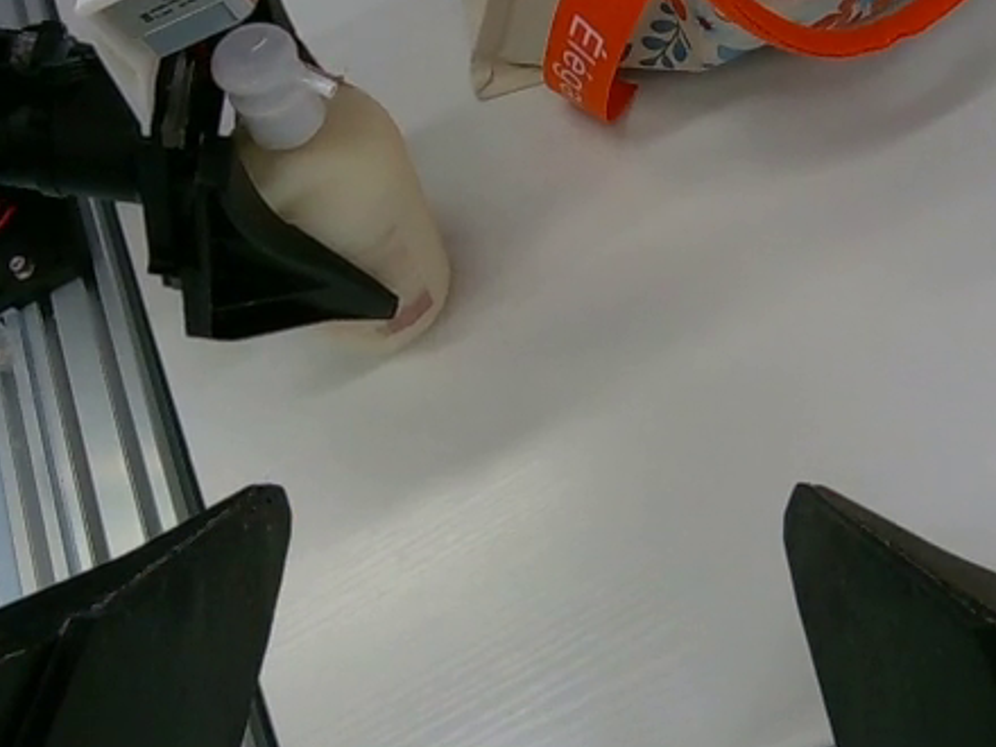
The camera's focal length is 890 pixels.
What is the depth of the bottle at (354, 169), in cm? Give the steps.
Real size ~ 5.8 cm
Edge pixels: (273, 210), (403, 146)
Apparent size = sqrt((403 - 273)**2 + (210 - 146)**2) = 145 px
Distance = focal length * real size / apparent size = 890 * 5.8 / 145 = 35.6 cm
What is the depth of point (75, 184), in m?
0.328
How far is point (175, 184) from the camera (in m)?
0.321
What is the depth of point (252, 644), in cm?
13.3
